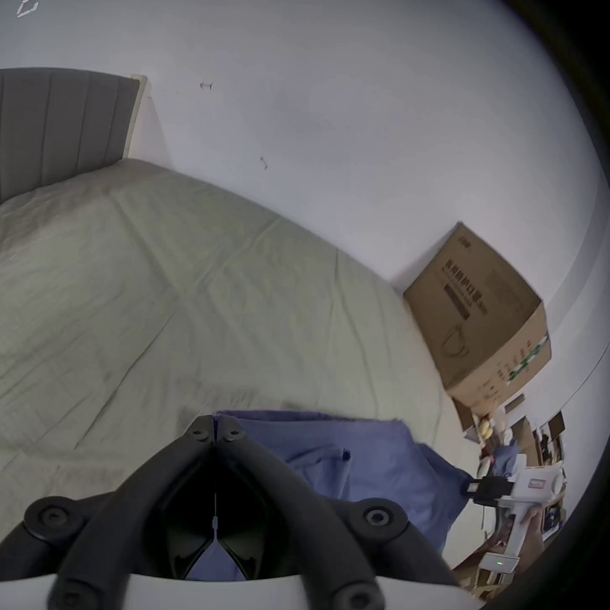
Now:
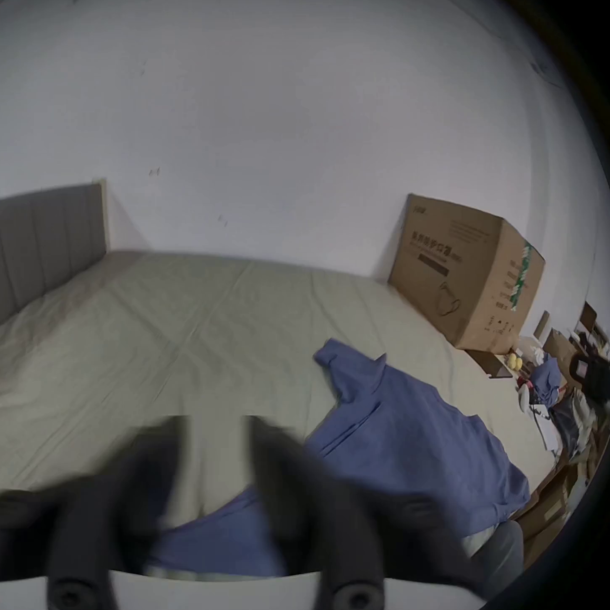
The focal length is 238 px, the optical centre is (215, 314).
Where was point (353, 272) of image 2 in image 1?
[374, 270]
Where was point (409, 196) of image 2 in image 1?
[459, 224]
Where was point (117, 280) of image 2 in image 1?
[125, 190]
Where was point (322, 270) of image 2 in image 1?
[347, 255]
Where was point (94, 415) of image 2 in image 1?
[51, 366]
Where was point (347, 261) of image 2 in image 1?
[373, 257]
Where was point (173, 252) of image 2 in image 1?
[196, 178]
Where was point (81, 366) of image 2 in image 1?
[51, 290]
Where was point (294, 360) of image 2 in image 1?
[307, 353]
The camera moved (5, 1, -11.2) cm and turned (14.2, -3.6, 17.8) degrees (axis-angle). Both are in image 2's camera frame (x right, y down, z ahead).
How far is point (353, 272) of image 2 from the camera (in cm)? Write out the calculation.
Same point in image 1: (374, 270)
Lens distortion: too large to triangulate
Depth ≈ 108.0 cm
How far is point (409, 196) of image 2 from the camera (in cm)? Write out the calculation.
Same point in image 1: (459, 224)
Lens distortion: too large to triangulate
Depth ≈ 82.5 cm
